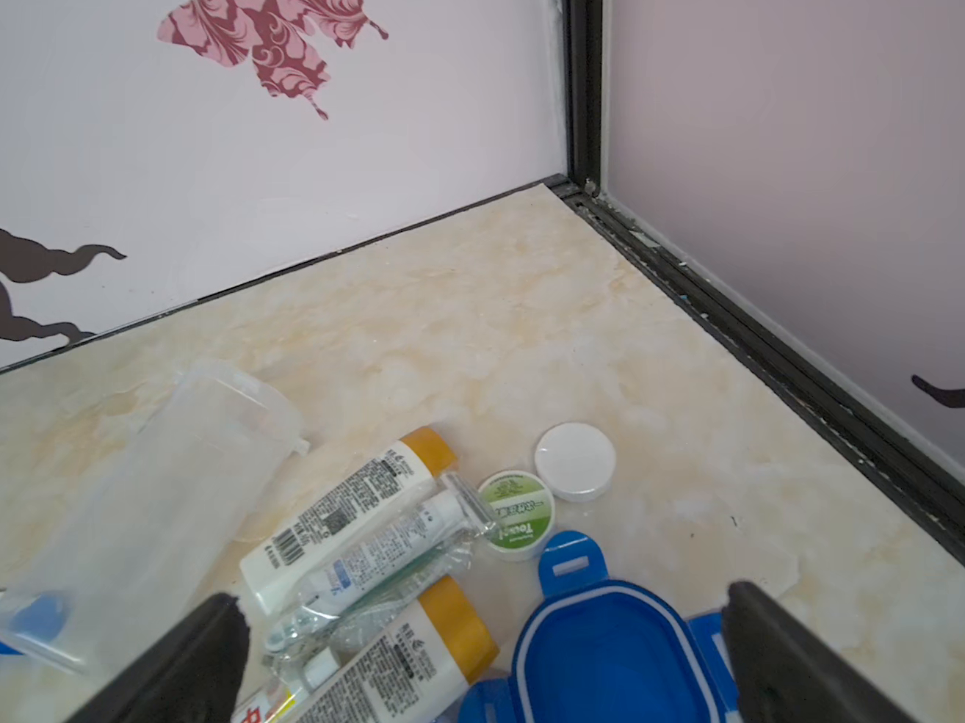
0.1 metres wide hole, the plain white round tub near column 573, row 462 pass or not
yes
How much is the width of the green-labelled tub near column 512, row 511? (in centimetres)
Something like 3.2 centimetres.
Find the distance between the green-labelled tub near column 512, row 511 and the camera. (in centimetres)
Approximately 26.9 centimetres.
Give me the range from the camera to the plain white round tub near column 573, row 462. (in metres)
Approximately 0.286 metres.
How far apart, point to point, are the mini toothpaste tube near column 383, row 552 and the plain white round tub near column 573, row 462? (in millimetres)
Best guess: 114 millimetres.
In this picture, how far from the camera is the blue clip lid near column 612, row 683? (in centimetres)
21.4 centimetres, roughly.
